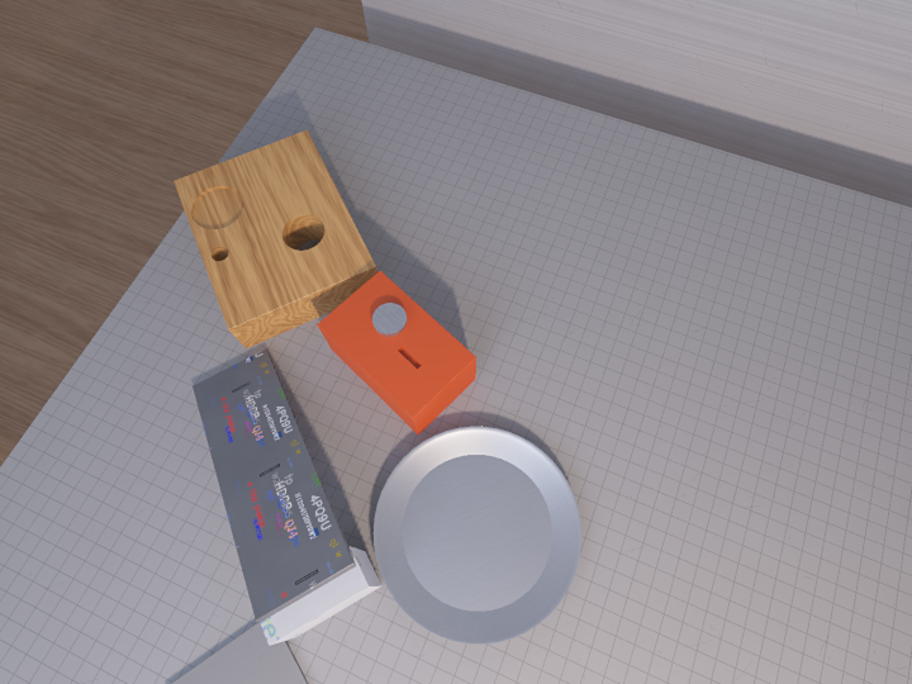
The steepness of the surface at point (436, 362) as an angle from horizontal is 0°.
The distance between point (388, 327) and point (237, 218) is 0.211 meters.
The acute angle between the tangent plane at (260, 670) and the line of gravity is 90°.
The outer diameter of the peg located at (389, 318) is 0.031 meters.
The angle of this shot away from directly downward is 23°.
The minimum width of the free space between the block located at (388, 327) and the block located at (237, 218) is 0.013 meters.
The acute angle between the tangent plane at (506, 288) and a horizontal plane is 0°.
